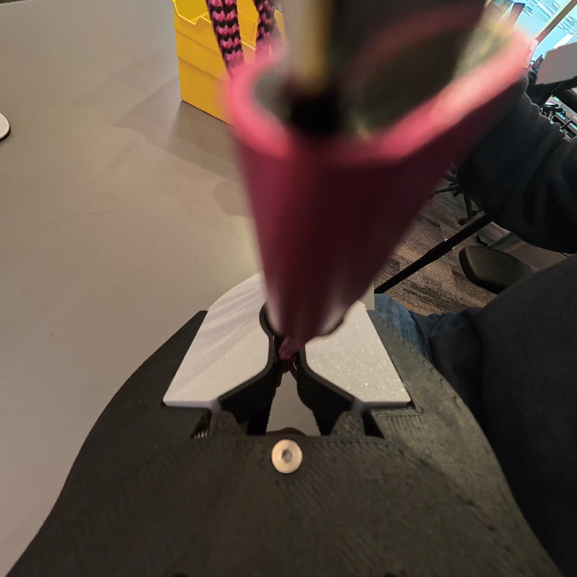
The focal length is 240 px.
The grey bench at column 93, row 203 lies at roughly 0.23 m from the camera.
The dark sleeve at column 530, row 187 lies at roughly 0.32 m from the camera.
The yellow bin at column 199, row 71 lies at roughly 0.32 m from the camera.
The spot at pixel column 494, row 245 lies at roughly 2.01 m from the camera.
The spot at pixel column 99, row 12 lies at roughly 0.38 m from the camera.
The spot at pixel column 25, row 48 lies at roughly 0.29 m from the camera.
